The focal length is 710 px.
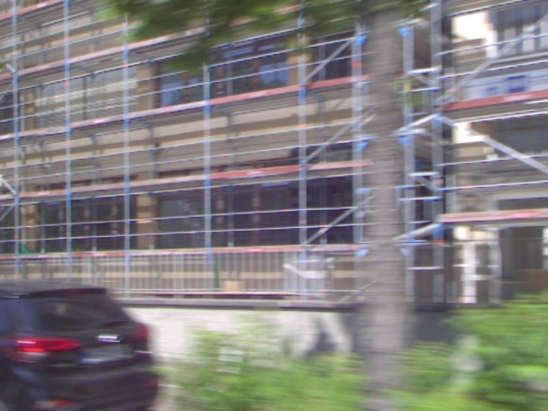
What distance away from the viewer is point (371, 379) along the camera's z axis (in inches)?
185

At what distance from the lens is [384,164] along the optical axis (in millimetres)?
4791

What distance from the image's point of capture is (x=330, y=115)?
780 inches

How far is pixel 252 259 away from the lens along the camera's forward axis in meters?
20.8

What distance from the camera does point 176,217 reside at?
24535mm

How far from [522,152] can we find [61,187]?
17291mm

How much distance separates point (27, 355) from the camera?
18.2 ft

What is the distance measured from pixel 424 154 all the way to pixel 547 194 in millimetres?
3071

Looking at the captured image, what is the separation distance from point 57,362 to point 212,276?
52.2ft

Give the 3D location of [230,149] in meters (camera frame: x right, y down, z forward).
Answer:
(-1.29, -1.55, 21.15)

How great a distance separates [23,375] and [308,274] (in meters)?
14.7

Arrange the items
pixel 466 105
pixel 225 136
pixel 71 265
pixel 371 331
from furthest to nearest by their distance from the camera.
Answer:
pixel 71 265 → pixel 225 136 → pixel 466 105 → pixel 371 331

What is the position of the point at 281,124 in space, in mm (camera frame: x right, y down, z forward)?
(239, -2206, 20600)

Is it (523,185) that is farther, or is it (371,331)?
(523,185)

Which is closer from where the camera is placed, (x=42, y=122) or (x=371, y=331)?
(x=371, y=331)

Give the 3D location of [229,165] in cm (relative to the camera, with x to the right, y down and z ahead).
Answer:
(-128, -109, 2090)

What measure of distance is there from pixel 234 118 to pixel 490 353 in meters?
18.0

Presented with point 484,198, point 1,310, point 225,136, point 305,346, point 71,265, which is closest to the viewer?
point 1,310

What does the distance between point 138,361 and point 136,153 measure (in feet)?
58.7

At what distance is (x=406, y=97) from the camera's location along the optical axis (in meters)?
4.81

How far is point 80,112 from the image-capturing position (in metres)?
25.4

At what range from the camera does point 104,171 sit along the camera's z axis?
24367mm

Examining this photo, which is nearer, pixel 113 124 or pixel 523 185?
pixel 523 185
